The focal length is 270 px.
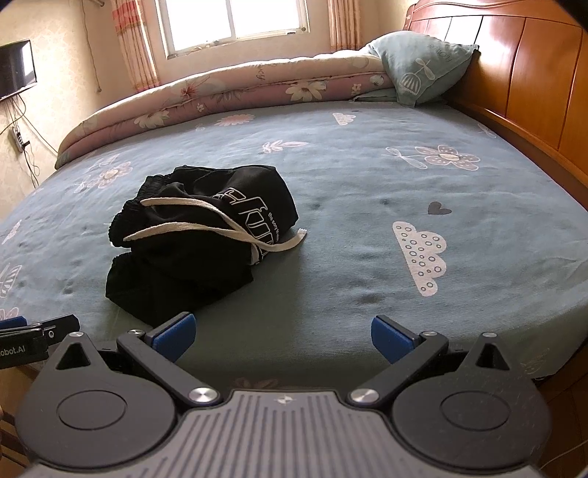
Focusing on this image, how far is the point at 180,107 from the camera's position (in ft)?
3.342

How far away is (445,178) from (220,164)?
48.1cm

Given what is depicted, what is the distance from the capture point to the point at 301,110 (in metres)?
0.886

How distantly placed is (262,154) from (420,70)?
72.6cm

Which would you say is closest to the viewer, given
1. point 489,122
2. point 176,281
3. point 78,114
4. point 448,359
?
point 448,359

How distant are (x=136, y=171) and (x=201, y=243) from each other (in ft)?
1.790

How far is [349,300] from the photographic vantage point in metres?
0.289

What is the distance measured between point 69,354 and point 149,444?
53mm

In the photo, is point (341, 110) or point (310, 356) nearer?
point (310, 356)

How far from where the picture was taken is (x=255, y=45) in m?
1.814

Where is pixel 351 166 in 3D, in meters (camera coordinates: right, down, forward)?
(0.120, -0.168, 0.510)

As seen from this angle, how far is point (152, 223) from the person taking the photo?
0.277 m

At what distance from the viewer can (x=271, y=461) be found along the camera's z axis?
0.128ft

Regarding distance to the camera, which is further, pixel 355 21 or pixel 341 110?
pixel 355 21

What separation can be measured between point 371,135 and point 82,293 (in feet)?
2.328

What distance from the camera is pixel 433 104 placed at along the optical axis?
882 mm

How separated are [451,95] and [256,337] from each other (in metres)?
1.175

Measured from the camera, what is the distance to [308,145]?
0.611 metres

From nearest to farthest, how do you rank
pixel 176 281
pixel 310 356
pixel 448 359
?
pixel 448 359
pixel 310 356
pixel 176 281

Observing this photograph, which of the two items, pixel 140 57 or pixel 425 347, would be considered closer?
pixel 425 347

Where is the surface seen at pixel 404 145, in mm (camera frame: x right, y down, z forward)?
(274, -259, 584)

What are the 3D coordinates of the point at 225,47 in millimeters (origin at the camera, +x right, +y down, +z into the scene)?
(-567, -1795, 1862)

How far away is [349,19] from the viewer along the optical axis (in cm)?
140.8
